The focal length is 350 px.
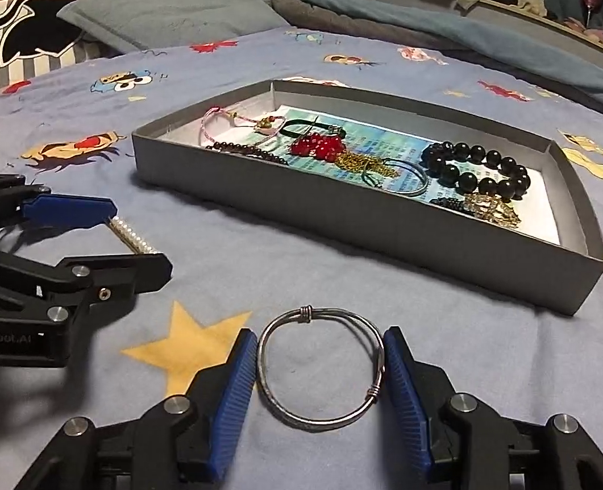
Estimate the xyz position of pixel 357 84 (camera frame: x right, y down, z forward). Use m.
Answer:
(0.079, -0.234, 0.470)

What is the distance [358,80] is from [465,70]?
46.3 cm

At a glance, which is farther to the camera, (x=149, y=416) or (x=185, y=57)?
(x=185, y=57)

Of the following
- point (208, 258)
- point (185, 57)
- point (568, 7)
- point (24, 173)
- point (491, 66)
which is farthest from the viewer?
point (568, 7)

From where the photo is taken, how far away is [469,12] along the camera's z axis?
1.62 meters

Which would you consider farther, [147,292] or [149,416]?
[147,292]

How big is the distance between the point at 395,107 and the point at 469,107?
0.717ft

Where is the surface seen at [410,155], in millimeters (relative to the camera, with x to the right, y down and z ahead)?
(88, -73, 269)

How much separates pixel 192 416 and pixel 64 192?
0.20 meters

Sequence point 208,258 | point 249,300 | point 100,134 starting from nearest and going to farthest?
point 249,300, point 208,258, point 100,134

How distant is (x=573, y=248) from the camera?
15.5 centimetres

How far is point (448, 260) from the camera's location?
0.15 meters

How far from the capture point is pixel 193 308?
13.7 cm

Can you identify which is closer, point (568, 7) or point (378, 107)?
point (378, 107)

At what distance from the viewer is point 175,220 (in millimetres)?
186

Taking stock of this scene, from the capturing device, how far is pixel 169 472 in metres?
0.06

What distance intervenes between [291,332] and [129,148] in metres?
0.23

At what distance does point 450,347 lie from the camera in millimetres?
121

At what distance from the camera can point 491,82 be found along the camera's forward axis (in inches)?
26.29

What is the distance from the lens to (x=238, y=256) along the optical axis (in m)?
0.16

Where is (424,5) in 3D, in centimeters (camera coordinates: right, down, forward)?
(75.2, -152.0, 173.0)

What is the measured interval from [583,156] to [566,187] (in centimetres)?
23.0

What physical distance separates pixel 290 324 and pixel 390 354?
0.04 metres
